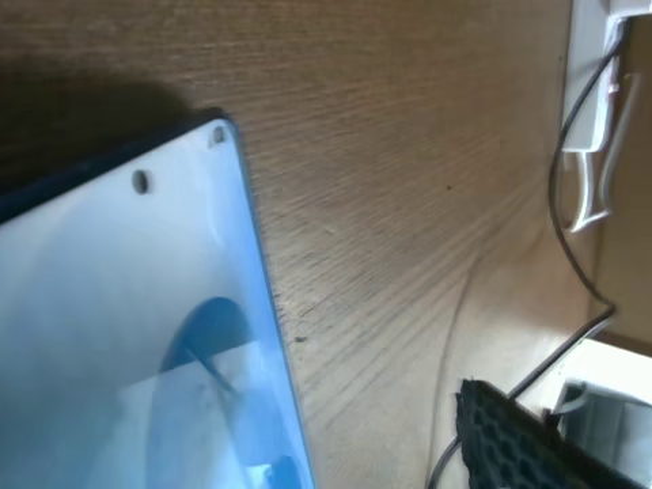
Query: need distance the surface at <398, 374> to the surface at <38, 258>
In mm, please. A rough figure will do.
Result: 157 mm
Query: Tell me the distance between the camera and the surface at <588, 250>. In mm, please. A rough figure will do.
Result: 614 mm
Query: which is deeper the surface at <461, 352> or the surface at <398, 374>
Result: the surface at <461, 352>
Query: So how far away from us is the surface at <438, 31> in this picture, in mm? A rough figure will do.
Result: 174 mm
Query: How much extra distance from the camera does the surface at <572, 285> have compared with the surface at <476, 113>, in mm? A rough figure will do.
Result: 321 mm
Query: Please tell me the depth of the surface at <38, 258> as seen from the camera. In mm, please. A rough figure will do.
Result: 65 mm
